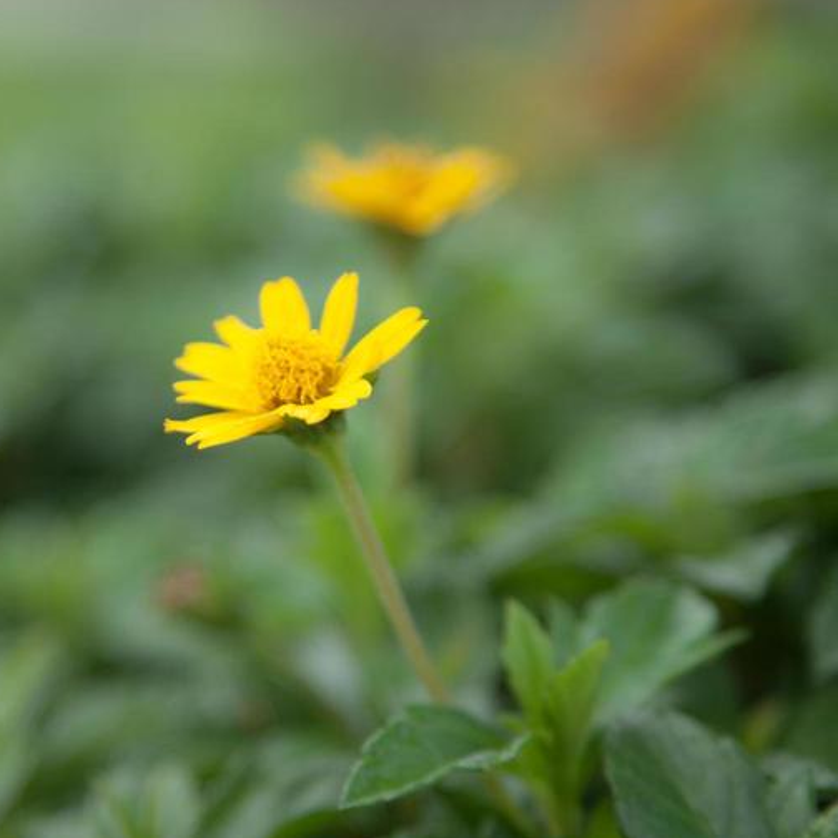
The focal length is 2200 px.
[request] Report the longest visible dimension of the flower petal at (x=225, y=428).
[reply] 1.1 cm
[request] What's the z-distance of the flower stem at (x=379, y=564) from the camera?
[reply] 21.3 cm
